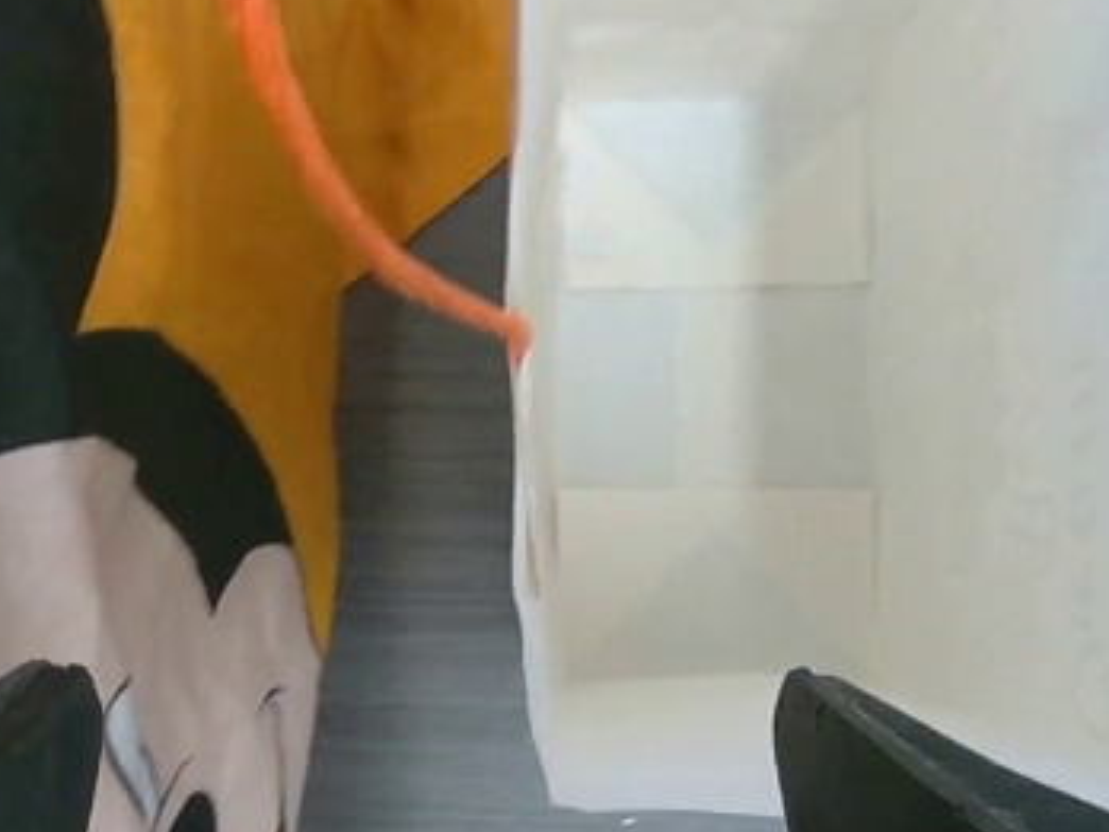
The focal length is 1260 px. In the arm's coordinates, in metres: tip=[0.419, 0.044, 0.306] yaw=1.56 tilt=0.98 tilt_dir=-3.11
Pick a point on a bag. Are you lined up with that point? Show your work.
Bag: at (951, 215)
Spot straight below the gripper: (501, 675)
Error right in the image ≈ 0.128 m
Error up in the image ≈ 0.125 m
Image right, in the arm's axes = (cos(yaw), sin(yaw)) = (cos(1.56), sin(1.56)) = (0.011, 1.000)
Image up, in the arm's axes = (-sin(yaw), cos(yaw)) = (-1.000, 0.011)
Move = error right × image right + error up × image up = 0.128 × (0.011, 1.000) + 0.125 × (-1.000, 0.011) = (-0.124, 0.129) m
New position = tip + move = (0.419, 0.044) + (-0.124, 0.129) = (0.295, 0.173) m
Length of the move = √((-0.124)² + 0.129²) = 0.179 m
Lined up (within 0.02 m)? 0.179 ≥ 0.02, so no
